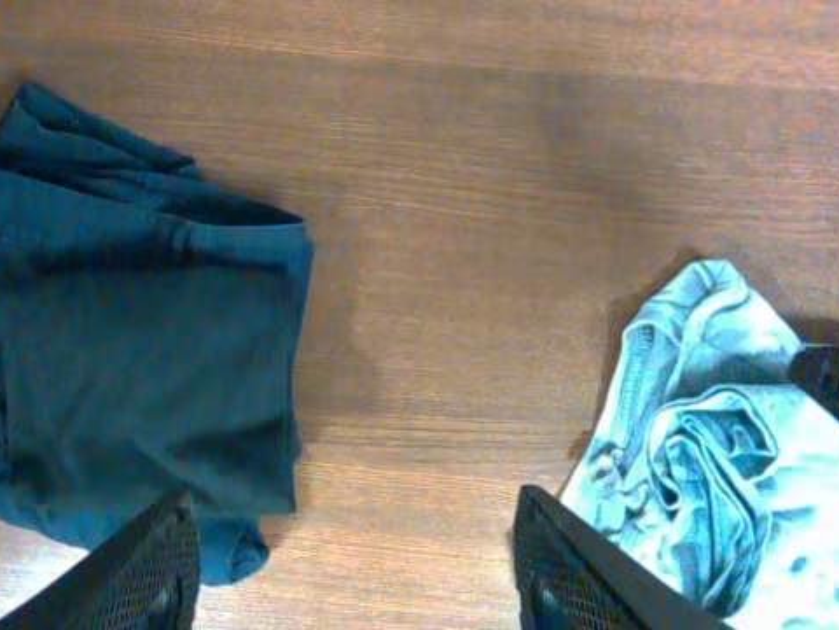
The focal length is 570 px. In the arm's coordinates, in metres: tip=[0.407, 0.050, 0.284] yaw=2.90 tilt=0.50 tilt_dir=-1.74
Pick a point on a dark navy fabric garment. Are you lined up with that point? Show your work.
Dark navy fabric garment: at (69, 391)
Where the gripper would land: (375, 384)
Gap right in the image ~ -0.170 m
Gap up in the image ~ 0.000 m
Image right, in the arm's axes = (cos(yaw), sin(yaw)) = (cos(2.90), sin(2.90)) = (-0.971, 0.239)
Image up, in the arm's axes = (-sin(yaw), cos(yaw)) = (-0.239, -0.971)
Move = gap right * image right + gap up * image up = -0.170 * (-0.971, 0.239) + 0.000 * (-0.239, -0.971) = (0.165, -0.041) m
New position = tip + move = (0.407, 0.050) + (0.165, -0.041) = (0.572, 0.009) m
Distance to move = sqrt(0.165**2 + (-0.041)**2) = 0.170 m
Lined up (within 0.02 m)? 0.170 >= 0.02, so no
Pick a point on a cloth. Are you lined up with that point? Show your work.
Cloth: at (729, 483)
Where the gripper would land: (375, 384)
Gap right in the image ~ 0.234 m
Gap up in the image ~ -0.063 m
Image right, in the arm's axes = (cos(yaw), sin(yaw)) = (cos(2.90), sin(2.90)) = (-0.971, 0.239)
Image up, in the arm's axes = (-sin(yaw), cos(yaw)) = (-0.239, -0.971)
Move = gap right * image right + gap up * image up = 0.234 * (-0.971, 0.239) + (-0.063) * (-0.239, -0.971) = (-0.212, 0.117) m
New position = tip + move = (0.407, 0.050) + (-0.212, 0.117) = (0.195, 0.167) m
Distance to move = sqrt((-0.212)**2 + 0.117**2) = 0.242 m
Lined up (within 0.02 m)? 0.242 >= 0.02, so no
